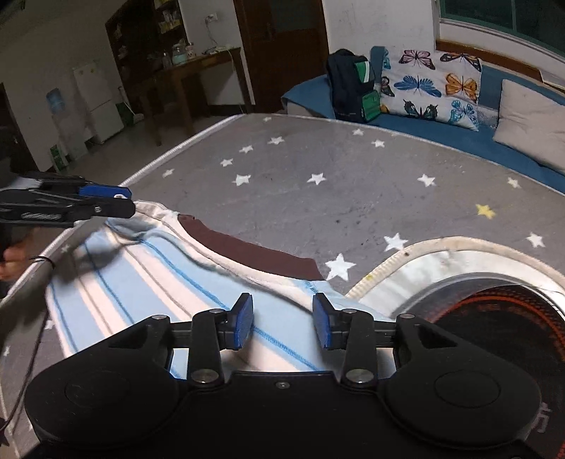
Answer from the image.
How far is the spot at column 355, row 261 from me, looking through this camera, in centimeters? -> Close to 22.0 cm.
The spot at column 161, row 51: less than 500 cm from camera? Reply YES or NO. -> YES
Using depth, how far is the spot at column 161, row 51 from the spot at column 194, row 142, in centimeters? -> The distance is about 330.8 cm.
